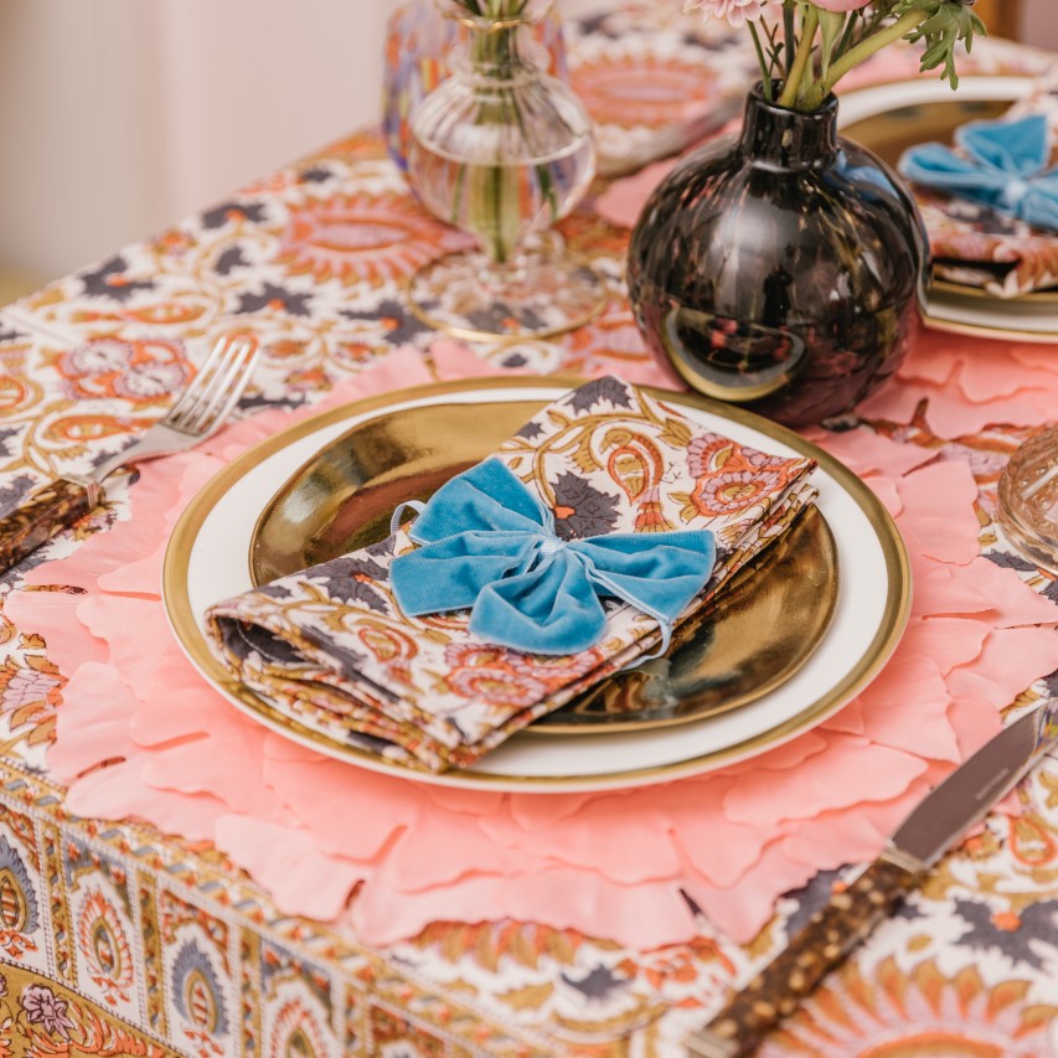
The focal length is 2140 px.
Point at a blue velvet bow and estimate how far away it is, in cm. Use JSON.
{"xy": [538, 566], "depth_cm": 75.7}
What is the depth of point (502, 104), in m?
0.966
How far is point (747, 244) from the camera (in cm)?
85.9
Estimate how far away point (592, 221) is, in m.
1.113
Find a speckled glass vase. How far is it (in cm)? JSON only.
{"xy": [782, 267], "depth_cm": 85.6}
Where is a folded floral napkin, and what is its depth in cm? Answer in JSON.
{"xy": [540, 556], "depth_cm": 76.3}
